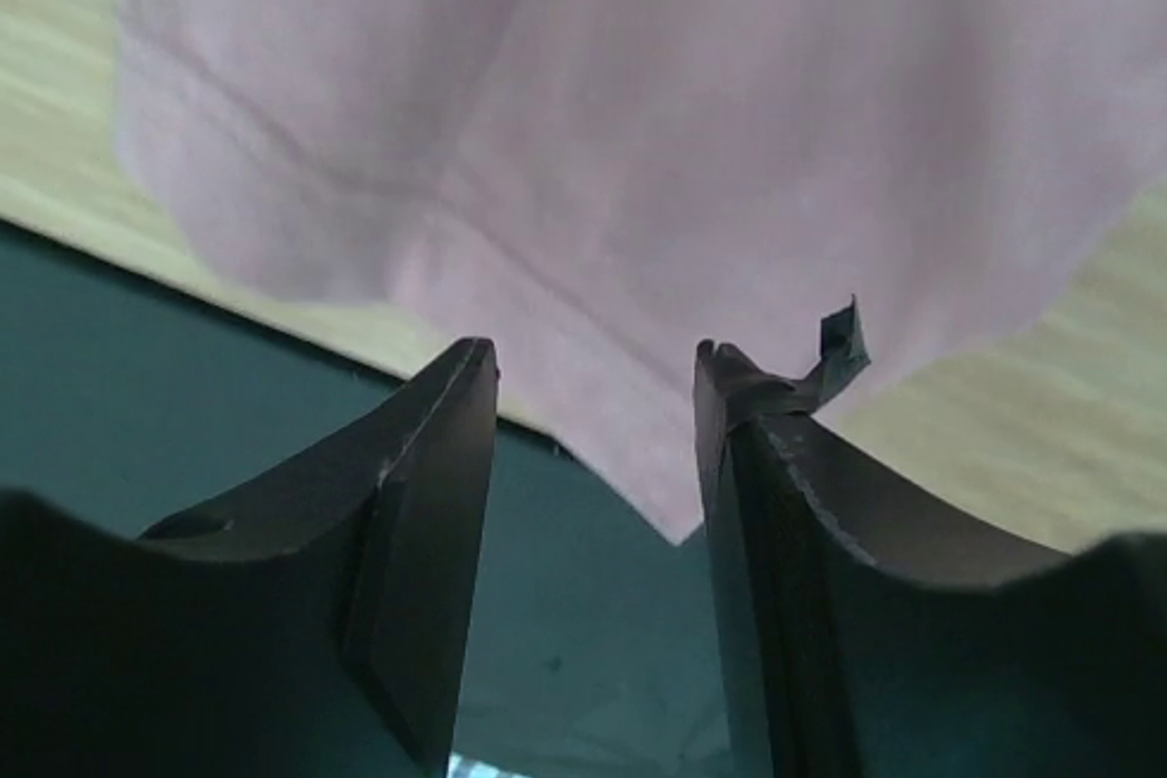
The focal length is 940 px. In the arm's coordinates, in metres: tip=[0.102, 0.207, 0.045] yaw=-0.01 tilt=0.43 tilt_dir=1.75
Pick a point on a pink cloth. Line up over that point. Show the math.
Pink cloth: pixel (602, 27)
Going straight down, the gripper lands at: (611, 267)
Gap right in the image ≈ -0.001 m
Gap up in the image ≈ 0.047 m
Image right, in the arm's axes = (cos(yaw), sin(yaw)) = (cos(-0.01), sin(-0.01)) = (1.000, -0.010)
Image up, in the arm's axes = (-sin(yaw), cos(yaw)) = (0.010, 1.000)
Move = gap right · image right + gap up · image up = -0.001 · (1.000, -0.010) + 0.047 · (0.010, 1.000) = (-0.001, 0.047) m
New position = tip + move = (0.102, 0.207) + (-0.001, 0.047) = (0.101, 0.254) m
Length of the move = √((-0.001)² + 0.047²) = 0.047 m
Lined up already (within 0.02 m)? 0.047 ≥ 0.02, so no
